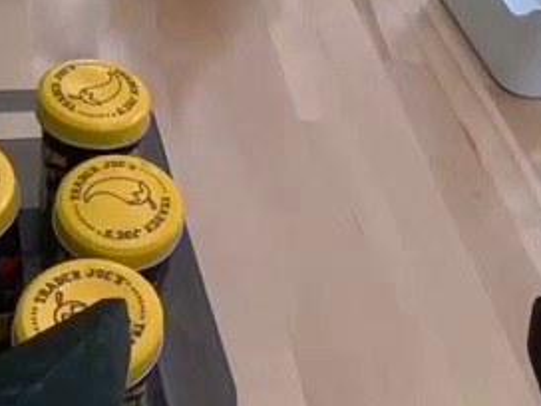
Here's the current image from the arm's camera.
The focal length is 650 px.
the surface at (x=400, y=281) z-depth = 16 inches
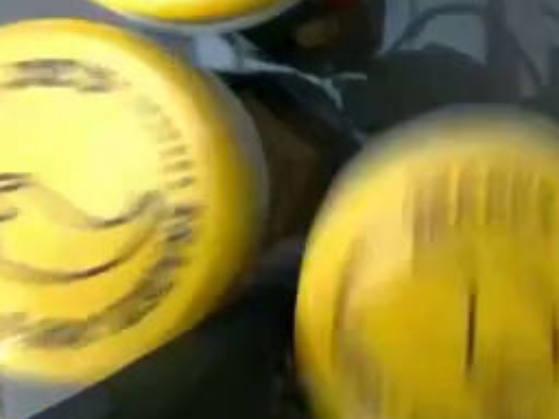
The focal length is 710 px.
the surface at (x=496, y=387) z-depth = 3 inches
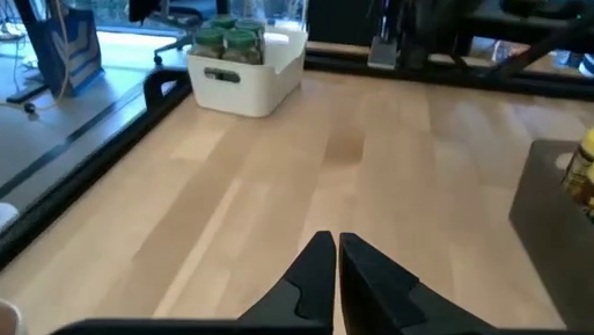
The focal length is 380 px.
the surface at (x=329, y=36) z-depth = 46 inches
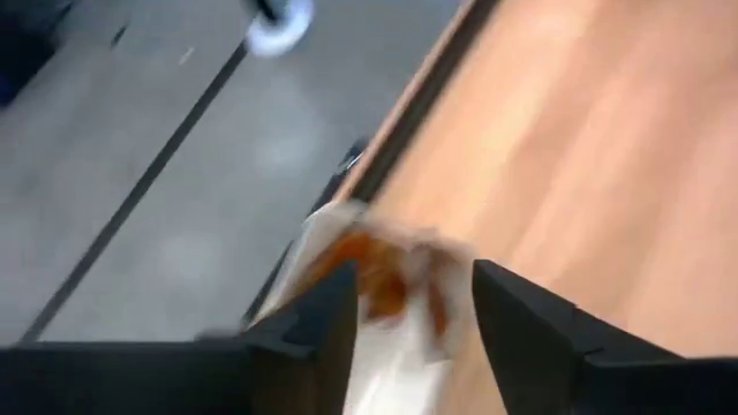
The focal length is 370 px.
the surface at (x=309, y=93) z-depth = 60 inches
